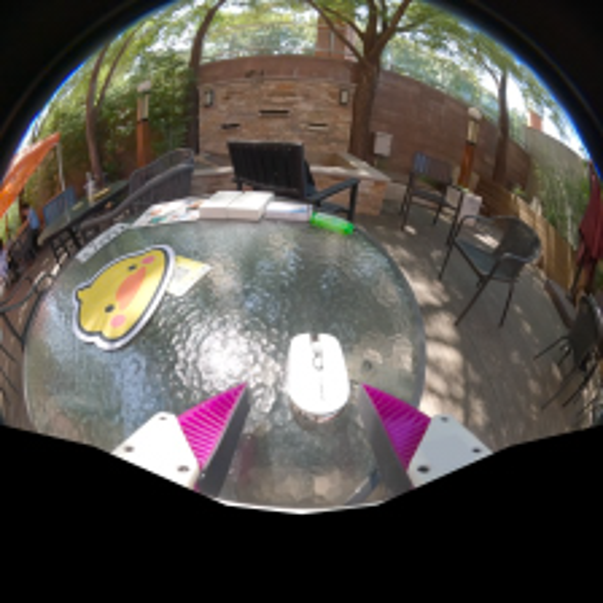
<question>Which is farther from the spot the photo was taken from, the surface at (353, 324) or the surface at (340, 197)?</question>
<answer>surface at (340, 197)</answer>
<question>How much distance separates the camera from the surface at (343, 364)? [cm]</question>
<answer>22.6</answer>
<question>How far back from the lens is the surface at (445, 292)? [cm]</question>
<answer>157.2</answer>
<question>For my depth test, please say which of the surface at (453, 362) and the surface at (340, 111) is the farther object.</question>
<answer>surface at (340, 111)</answer>
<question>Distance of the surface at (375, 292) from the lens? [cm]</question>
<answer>34.1</answer>
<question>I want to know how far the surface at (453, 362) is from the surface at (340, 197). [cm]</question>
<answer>193.9</answer>
